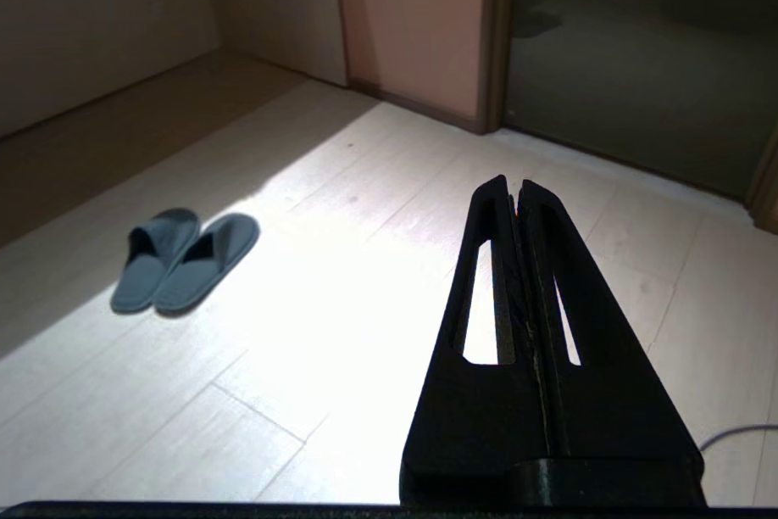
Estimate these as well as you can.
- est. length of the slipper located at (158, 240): 25 cm
